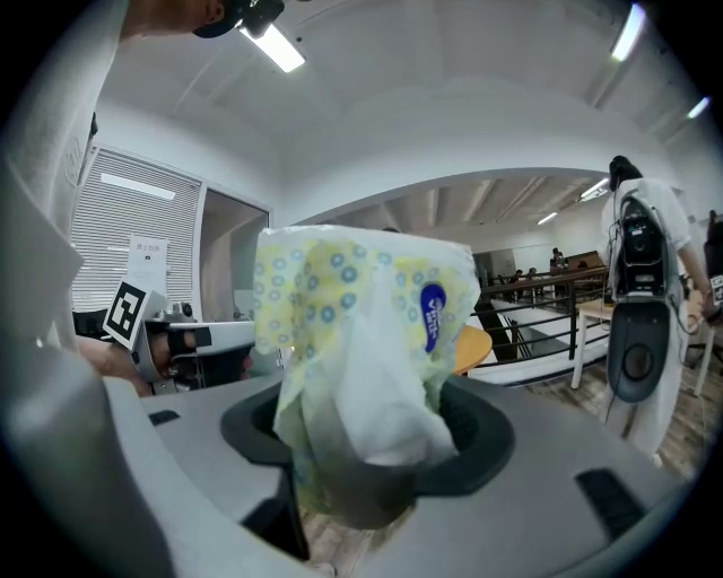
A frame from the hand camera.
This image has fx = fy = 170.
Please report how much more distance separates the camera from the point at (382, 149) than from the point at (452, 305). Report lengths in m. 1.53 m
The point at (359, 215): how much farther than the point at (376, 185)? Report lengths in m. 3.05 m
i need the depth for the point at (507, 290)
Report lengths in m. 1.24 m
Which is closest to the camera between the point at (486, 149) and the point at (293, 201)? the point at (486, 149)
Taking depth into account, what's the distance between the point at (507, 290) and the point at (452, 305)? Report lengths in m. 1.70 m
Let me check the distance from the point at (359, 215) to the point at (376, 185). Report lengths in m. 3.22 m
